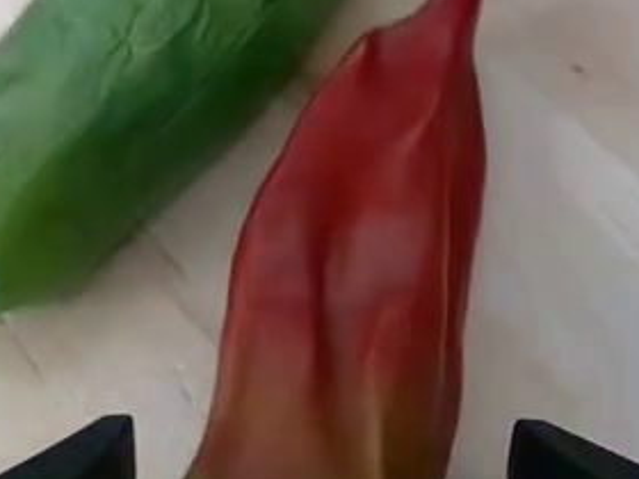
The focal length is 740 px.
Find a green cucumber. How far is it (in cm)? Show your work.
Location: (117, 101)
Endpoints: (32, 0), (207, 164)
Size in the image = sqrt((207 - 32)^2 + (164 - 0)^2) = 240 px
Real size: about 4.2 cm
Depth = focal length * real size / size in the image = 740 * 4.2 / 240 = 12.9 cm
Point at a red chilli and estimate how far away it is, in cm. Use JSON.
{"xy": [357, 320], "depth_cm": 10.3}
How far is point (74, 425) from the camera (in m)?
0.13
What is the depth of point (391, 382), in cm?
9.9
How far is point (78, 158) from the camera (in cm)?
12.2
